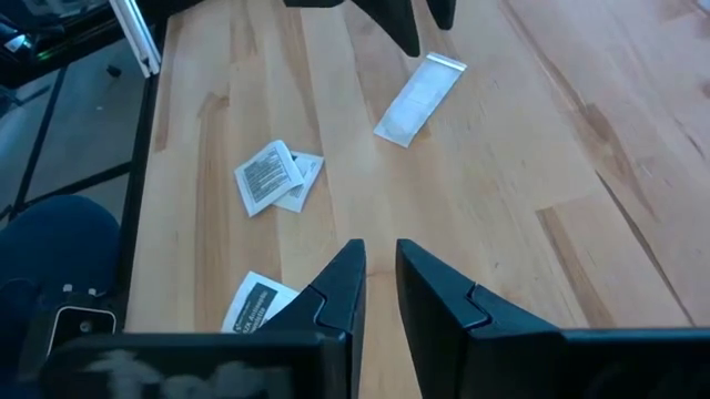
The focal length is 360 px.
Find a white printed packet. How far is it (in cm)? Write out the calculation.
Pixel: (267, 175)
Endpoints: (240, 193), (292, 159)
Size in pixels = sqrt((292 - 240)**2 + (193 - 159)**2) = 62 px
True size ~ 5.3 cm
Depth = focal length * true size / size in pixels = 360 * 5.3 / 62 = 30.8 cm
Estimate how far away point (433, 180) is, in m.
0.26
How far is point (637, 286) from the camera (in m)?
0.19
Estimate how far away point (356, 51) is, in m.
0.34
